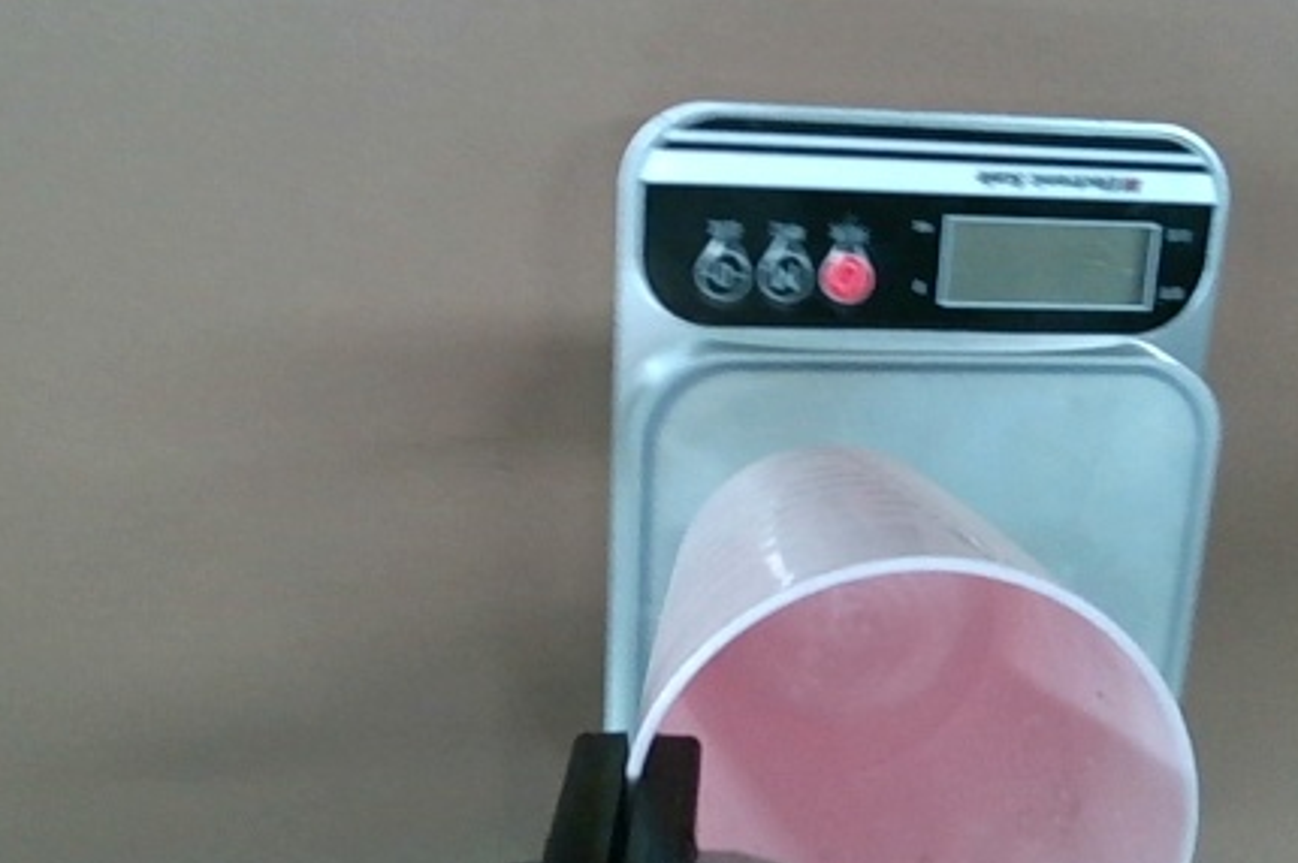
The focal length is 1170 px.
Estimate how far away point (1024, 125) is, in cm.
26.4
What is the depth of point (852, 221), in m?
0.262
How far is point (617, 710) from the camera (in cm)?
28.1
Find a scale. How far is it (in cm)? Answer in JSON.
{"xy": [955, 294], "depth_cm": 26.9}
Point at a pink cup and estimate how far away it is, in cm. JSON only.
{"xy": [928, 728], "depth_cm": 21.8}
